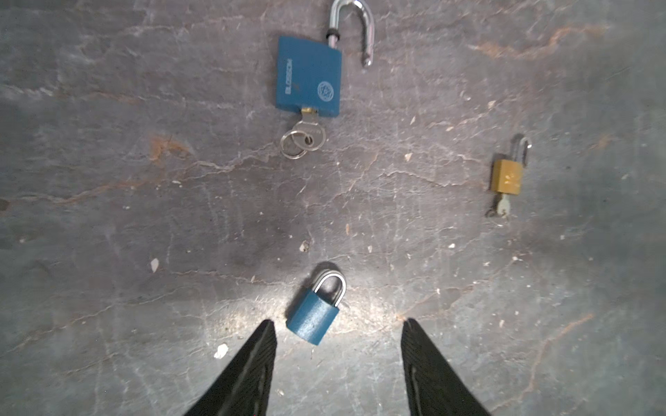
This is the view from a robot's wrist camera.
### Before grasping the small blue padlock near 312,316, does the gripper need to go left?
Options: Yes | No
Yes

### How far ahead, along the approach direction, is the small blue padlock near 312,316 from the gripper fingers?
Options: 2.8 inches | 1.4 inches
1.4 inches

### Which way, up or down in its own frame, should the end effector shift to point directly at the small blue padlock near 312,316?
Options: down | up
down

